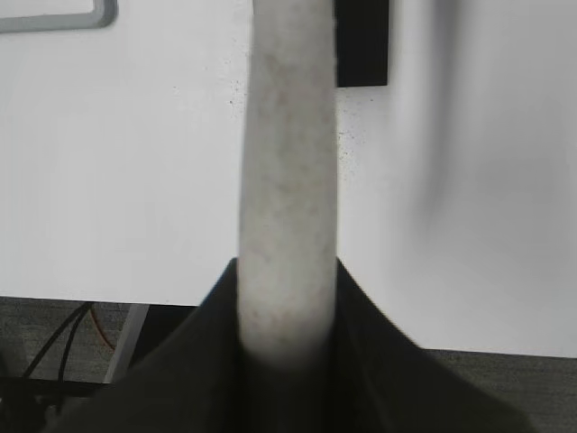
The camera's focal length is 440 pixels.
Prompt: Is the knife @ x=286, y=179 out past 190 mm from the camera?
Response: No

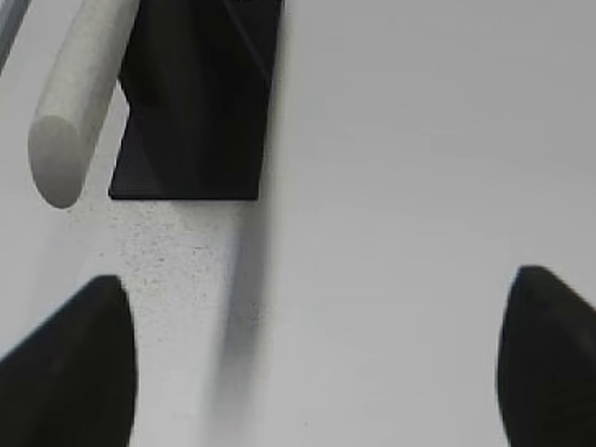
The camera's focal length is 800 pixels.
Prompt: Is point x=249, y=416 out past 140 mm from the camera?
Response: Yes

